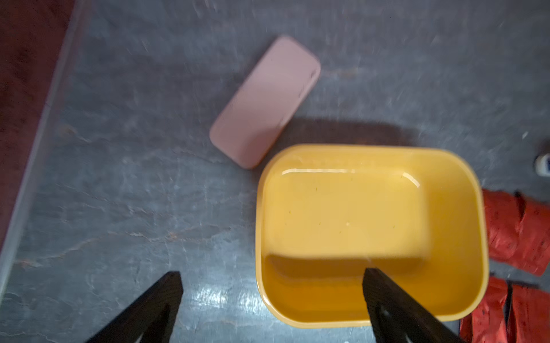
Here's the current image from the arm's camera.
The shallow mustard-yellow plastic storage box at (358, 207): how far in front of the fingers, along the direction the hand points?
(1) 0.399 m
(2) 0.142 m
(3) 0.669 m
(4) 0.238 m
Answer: 2
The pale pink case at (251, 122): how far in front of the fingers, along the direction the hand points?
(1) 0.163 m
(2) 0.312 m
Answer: 1
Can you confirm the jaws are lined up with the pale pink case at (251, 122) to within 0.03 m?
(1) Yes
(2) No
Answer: 2
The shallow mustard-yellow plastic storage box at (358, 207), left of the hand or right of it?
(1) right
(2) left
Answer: 1
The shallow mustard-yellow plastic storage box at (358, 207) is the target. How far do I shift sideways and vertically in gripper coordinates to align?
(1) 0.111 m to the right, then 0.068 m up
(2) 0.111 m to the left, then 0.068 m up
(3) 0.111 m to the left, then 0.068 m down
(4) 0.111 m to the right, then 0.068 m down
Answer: 4
